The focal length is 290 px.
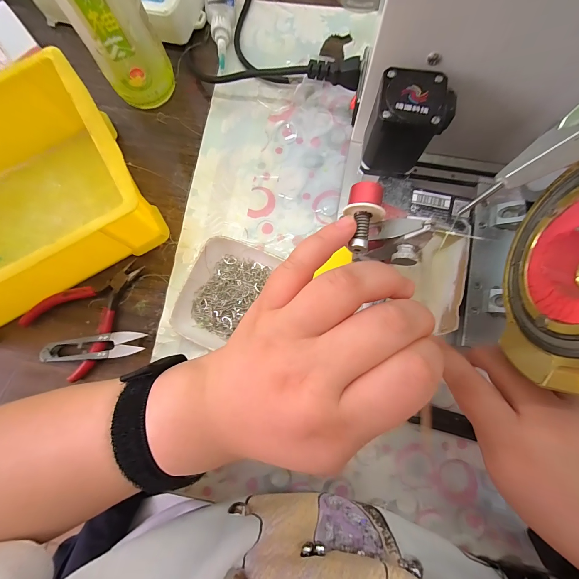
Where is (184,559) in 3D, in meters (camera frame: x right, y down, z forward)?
(-0.052, 0.134, 0.144)

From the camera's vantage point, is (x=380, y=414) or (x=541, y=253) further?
(x=541, y=253)

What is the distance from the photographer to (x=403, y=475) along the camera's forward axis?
24.6cm

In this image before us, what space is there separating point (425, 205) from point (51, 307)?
0.35m

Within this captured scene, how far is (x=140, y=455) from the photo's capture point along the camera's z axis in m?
0.15

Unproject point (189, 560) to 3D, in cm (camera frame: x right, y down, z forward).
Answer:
(-5.0, 13.4, 14.3)

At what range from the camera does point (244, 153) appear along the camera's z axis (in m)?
0.30

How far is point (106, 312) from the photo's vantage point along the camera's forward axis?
0.27 meters

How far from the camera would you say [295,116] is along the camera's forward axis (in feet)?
1.01

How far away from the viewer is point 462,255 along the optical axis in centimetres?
22.0

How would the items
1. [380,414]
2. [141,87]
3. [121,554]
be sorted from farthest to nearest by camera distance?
[141,87] > [121,554] > [380,414]

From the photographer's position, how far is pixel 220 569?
0.14m

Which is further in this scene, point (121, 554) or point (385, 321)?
point (121, 554)

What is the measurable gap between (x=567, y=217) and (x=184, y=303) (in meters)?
0.26

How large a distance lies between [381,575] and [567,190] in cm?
22.7

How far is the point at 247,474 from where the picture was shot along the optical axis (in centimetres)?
25.0

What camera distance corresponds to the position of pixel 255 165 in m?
0.30

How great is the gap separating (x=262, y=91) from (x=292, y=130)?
0.06 meters

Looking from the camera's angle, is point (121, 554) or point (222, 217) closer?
point (121, 554)

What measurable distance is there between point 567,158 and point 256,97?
11.77 inches

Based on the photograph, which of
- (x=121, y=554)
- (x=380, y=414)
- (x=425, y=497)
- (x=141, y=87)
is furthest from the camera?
(x=141, y=87)

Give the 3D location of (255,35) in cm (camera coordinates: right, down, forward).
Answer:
(-3.9, -29.5, 33.6)

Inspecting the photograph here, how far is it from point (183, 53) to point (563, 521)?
1.640 feet
